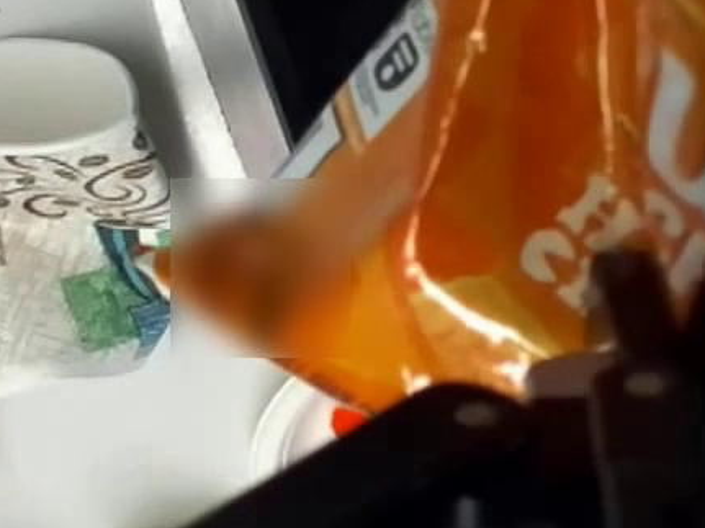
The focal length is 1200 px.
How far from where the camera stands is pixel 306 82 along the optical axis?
415mm

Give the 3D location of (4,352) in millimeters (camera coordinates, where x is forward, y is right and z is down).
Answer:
(377, -106, 27)

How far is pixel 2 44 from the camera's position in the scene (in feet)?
1.194

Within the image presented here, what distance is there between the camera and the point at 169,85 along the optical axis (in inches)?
15.01

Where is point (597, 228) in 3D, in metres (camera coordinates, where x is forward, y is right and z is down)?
(0.166, 0.034, -0.005)

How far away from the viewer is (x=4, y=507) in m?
0.486

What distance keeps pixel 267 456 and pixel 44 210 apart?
14.1cm

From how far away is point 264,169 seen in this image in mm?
401

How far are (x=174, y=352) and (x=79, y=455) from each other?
63 mm

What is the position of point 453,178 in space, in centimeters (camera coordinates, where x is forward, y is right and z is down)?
(17.6, 1.5, -1.3)

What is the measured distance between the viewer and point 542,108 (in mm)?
167

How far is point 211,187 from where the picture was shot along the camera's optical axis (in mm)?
406

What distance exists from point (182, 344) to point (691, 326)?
0.318 m

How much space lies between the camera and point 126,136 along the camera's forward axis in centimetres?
33.8

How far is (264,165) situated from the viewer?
40.1cm
